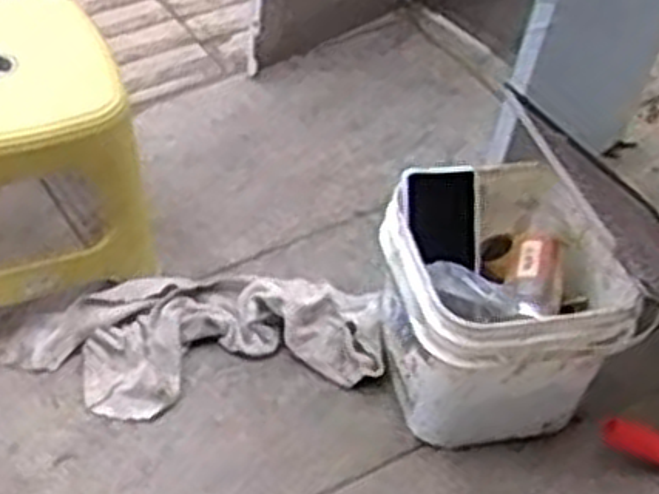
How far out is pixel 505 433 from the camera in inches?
43.70

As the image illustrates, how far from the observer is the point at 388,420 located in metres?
1.139

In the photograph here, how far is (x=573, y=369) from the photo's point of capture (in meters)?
1.060

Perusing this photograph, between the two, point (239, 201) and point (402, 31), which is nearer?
point (239, 201)

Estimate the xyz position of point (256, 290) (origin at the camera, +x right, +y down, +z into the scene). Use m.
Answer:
(-0.076, 0.046, 1.180)

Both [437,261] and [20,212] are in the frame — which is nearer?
[437,261]

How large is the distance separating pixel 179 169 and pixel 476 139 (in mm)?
375

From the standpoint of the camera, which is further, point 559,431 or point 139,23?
point 139,23

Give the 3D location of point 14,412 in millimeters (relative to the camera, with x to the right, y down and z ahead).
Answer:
(-311, 164, 1091)

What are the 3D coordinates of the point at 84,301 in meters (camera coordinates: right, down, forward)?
(-0.255, 0.057, 1.160)

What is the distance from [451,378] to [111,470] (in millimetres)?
334

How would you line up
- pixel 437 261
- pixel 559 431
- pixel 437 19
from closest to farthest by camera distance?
pixel 437 261 < pixel 559 431 < pixel 437 19

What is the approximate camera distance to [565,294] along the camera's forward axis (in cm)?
114.8

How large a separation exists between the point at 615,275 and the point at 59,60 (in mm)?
573

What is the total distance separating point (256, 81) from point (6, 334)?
1.611 feet

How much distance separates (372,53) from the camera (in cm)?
155.3

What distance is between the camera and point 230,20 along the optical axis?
1508 millimetres

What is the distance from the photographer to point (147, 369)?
1.126 metres

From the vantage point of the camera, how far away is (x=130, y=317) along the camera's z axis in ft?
3.788

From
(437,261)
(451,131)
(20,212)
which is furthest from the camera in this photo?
(451,131)

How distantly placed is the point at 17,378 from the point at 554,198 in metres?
0.565

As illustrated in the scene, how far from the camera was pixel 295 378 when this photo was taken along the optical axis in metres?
1.159

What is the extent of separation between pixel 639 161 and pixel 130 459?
2.620 feet
